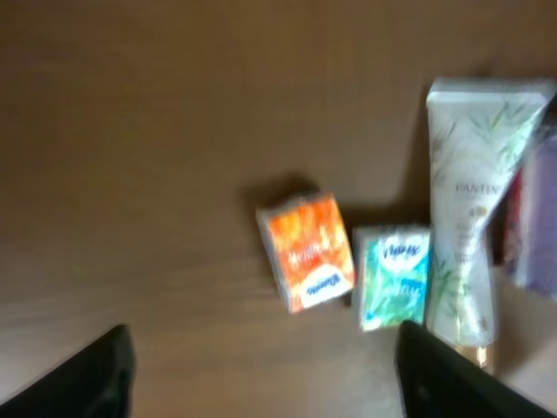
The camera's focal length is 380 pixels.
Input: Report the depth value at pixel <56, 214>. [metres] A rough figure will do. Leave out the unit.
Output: 0.25
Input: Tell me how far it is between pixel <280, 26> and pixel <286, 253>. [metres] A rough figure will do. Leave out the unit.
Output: 0.15
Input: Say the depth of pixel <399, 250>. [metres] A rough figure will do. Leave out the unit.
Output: 0.27
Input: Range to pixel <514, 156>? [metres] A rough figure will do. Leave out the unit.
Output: 0.26
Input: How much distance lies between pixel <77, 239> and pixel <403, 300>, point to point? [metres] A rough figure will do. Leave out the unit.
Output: 0.24
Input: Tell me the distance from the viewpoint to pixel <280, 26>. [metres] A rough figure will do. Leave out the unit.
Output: 0.25
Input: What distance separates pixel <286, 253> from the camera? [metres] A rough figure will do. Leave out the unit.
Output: 0.26
